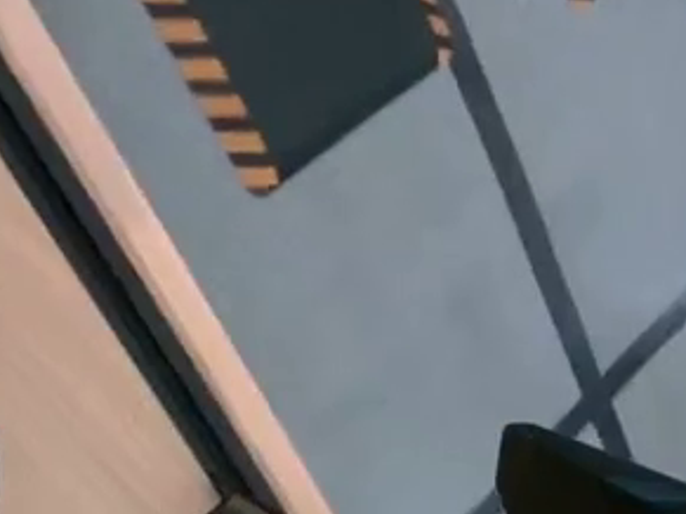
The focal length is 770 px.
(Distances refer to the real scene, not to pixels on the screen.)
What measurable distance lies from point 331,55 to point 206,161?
283 mm

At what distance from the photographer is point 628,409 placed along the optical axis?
70.33 inches

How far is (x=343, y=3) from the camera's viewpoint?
4.176 ft

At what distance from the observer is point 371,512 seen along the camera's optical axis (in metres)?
1.353

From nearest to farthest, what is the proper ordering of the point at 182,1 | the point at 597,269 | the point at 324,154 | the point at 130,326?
1. the point at 130,326
2. the point at 182,1
3. the point at 324,154
4. the point at 597,269

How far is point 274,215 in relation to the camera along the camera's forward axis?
3.975 ft

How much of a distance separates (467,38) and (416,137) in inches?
8.24

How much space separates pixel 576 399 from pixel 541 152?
0.516 m

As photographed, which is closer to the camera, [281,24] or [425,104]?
[281,24]

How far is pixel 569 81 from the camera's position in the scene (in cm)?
161.3

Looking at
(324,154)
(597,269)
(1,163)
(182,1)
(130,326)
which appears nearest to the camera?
(1,163)

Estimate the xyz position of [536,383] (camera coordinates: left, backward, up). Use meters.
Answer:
(-0.372, -1.601, -0.254)

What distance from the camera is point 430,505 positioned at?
4.714ft

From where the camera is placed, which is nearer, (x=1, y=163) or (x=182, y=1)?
(x=1, y=163)

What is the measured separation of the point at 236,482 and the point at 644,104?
5.597 feet

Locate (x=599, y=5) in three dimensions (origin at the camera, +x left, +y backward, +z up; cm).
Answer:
(-48.6, -166.3, 48.7)

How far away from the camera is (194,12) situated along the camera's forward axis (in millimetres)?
1126

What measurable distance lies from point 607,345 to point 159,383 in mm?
1645

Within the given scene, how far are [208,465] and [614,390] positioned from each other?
1675 mm

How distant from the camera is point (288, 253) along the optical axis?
1.231 metres

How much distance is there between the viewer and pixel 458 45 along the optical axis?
1.430 metres

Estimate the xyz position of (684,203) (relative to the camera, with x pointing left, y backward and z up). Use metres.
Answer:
(-0.734, -1.872, 0.110)

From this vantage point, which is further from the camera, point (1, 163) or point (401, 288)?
point (401, 288)
